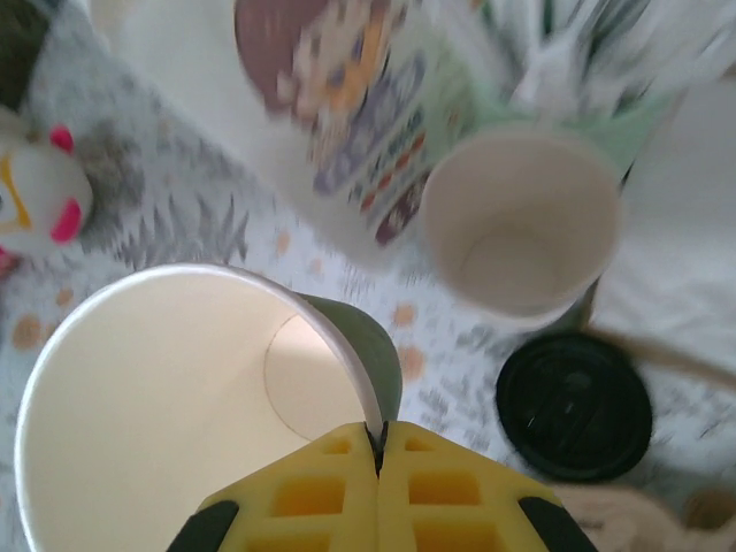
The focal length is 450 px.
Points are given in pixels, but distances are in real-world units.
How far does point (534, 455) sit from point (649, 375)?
0.329 ft

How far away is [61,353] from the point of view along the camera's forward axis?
0.338 feet

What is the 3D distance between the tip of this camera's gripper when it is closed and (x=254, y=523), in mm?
39

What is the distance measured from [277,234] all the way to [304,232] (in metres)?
0.026

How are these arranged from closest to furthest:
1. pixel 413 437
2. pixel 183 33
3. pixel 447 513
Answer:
pixel 447 513 < pixel 413 437 < pixel 183 33

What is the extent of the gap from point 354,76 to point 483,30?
6.6 centimetres

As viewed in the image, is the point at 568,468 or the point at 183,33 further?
the point at 568,468

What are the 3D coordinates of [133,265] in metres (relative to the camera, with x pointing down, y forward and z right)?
(-0.011, 0.450, -0.239)

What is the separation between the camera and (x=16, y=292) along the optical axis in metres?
0.482

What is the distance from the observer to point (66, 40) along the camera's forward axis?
0.571 m

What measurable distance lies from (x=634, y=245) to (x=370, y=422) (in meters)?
0.274

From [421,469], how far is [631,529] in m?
0.280

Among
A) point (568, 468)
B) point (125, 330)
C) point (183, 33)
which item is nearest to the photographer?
point (125, 330)

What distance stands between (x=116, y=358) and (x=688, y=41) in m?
0.207

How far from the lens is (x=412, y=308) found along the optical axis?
0.362 meters

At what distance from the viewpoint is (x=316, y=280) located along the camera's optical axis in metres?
0.391

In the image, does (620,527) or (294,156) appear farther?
(620,527)

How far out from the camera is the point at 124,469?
0.397 feet

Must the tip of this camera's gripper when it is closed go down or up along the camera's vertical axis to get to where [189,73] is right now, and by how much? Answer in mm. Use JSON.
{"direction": "up", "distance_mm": 104}

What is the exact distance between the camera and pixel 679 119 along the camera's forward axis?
0.994ft

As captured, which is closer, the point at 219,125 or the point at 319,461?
the point at 319,461

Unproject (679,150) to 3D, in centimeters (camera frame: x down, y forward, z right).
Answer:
(-8.4, 29.8, 20.7)

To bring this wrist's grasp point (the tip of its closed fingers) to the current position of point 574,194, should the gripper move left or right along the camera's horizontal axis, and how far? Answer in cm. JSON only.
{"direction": "right", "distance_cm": 9.8}

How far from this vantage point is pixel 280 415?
16.8cm

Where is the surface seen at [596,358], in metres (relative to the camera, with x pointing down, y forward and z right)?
(0.053, 0.289, 0.146)

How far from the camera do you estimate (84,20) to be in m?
0.572

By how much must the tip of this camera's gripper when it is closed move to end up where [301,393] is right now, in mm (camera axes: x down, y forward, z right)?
(8, 73, -27)
